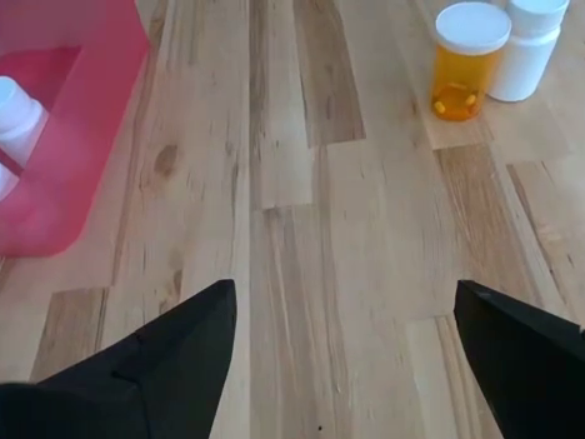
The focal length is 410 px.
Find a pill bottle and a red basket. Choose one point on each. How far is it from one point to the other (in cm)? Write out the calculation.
Pill bottle: at (474, 24), depth ≈ 25.0 cm
Red basket: at (65, 44), depth ≈ 40.0 cm
Difference in the image plane ≈ 35.1 cm
Depth difference = 40.0 − 25.0 = 15.0 cm
Straight-line distance = √(difference in the image plane² + depth difference²) = √(35.1² + 15.0²) = 38.2 cm
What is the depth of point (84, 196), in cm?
28.5
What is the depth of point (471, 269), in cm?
23.8
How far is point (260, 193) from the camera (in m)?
0.286
